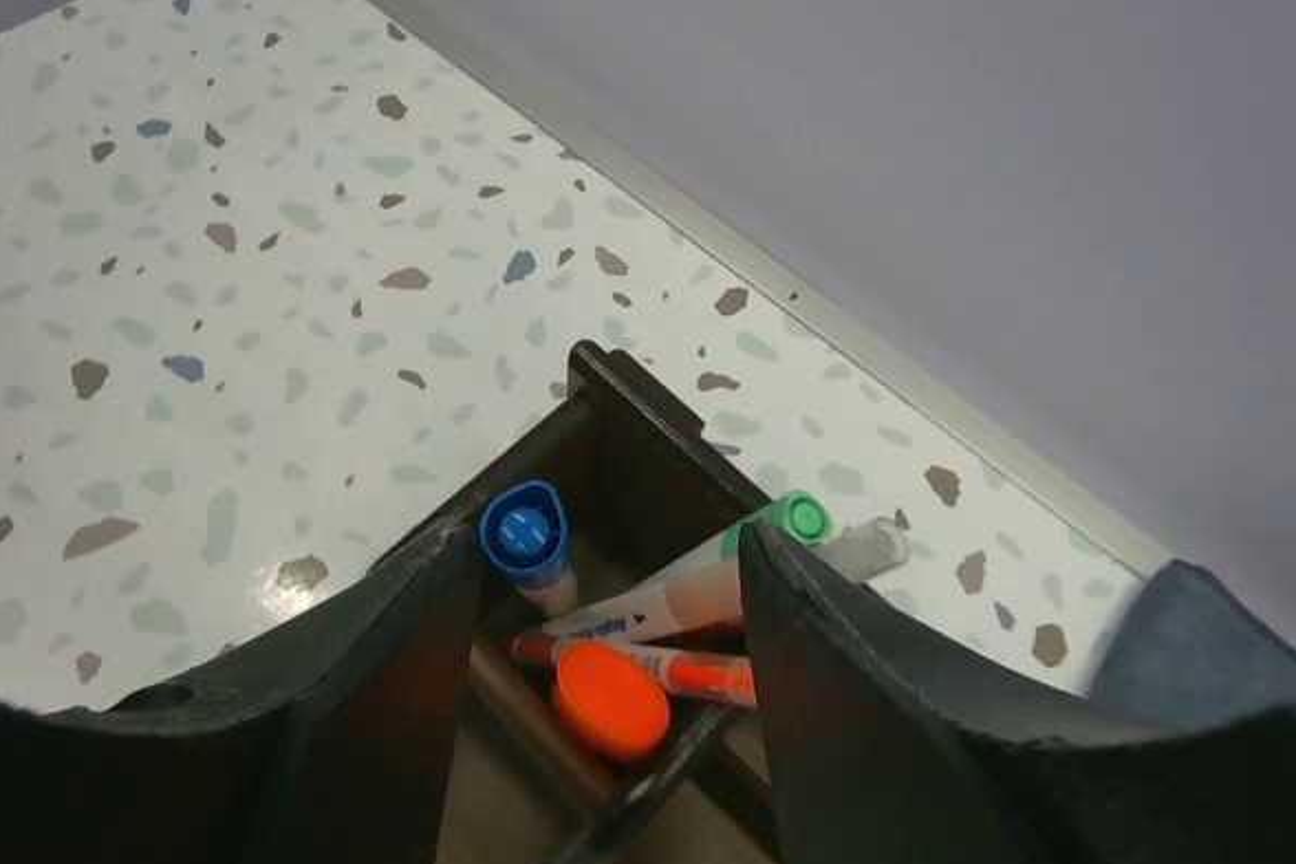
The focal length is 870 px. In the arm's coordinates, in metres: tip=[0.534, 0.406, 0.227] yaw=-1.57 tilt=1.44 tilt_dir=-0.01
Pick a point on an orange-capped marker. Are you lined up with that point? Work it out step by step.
Orange-capped marker: at (607, 697)
Where the gripper would land if lowered straight down: (552, 765)
Gap right in the image ≈ 0.005 m
Gap up in the image ≈ -0.016 m (as if seen from straight overhead; perspective puts the point's pixel above the landing spot)
Image right, in the arm's axes = (cos(yaw), sin(yaw)) = (cos(-1.57), sin(-1.57)) = (0.001, -1.000)
Image up, in the arm's axes = (-sin(yaw), cos(yaw)) = (1.000, 0.001)
Move = gap right * image right + gap up * image up = 0.005 * (0.001, -1.000) + (-0.016) * (1.000, 0.001) = (-0.016, -0.005) m
New position = tip + move = (0.534, 0.406) + (-0.016, -0.005) = (0.518, 0.401) m
Length of the move = sqrt((-0.016)^2 + (-0.005)^2) = 0.017 m
Lined up (within 0.02 m)? 0.017 < 0.02, so yes
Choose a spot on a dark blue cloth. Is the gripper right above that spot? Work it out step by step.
Dark blue cloth: at (1191, 662)
Where the gripper would land if lowered straight down: (552, 765)
Gap right in the image ≈ 0.253 m
Gap up in the image ≈ 0.041 m
Image right, in the arm's axes = (cos(yaw), sin(yaw)) = (cos(-1.57), sin(-1.57)) = (0.001, -1.000)
Image up, in the arm's axes = (-sin(yaw), cos(yaw)) = (1.000, 0.001)
Move = gap right * image right + gap up * image up = 0.253 * (0.001, -1.000) + 0.041 * (1.000, 0.001) = (0.041, -0.253) m
New position = tip + move = (0.534, 0.406) + (0.041, -0.253) = (0.575, 0.153) m
Length of the move = sqrt(0.041^2 + (-0.253)^2) = 0.256 m
Lined up (within 0.02 m)? 0.256 >= 0.02, so no
